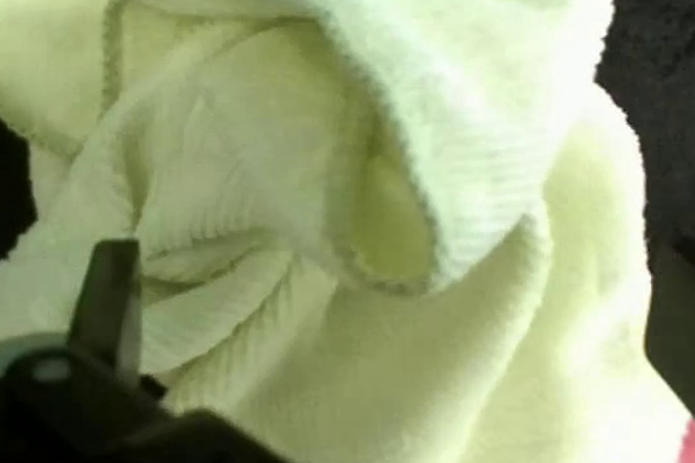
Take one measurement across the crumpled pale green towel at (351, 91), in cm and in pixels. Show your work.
Actual span ≈ 12.1 cm
Edge pixels: (26, 145), (603, 50)
Span in the image = √((603 - 26)² + (145 - 50)²) = 585 px
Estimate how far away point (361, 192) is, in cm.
16.2
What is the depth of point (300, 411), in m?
0.183
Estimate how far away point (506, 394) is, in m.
0.179
